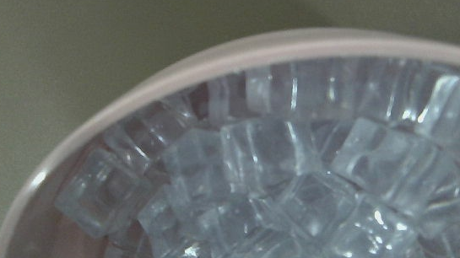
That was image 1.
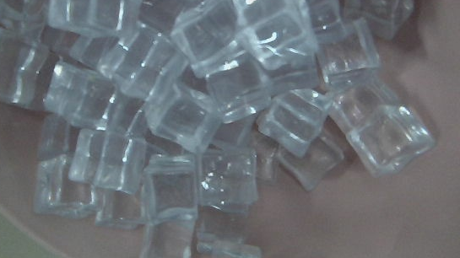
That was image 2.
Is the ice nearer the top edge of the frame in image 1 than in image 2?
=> no
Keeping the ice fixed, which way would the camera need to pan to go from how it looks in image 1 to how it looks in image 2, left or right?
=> left
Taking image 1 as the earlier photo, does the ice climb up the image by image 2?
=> yes
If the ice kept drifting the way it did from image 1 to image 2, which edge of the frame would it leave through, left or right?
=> right
